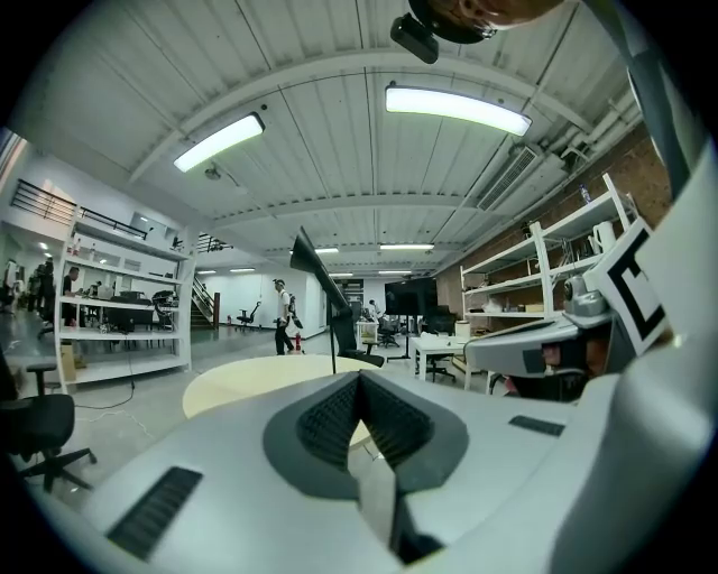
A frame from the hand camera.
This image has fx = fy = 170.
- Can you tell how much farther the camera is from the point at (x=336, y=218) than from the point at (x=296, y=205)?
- 0.63 m
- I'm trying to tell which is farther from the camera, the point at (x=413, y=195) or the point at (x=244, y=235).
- The point at (x=244, y=235)
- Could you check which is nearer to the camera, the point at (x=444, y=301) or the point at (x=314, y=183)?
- The point at (x=314, y=183)
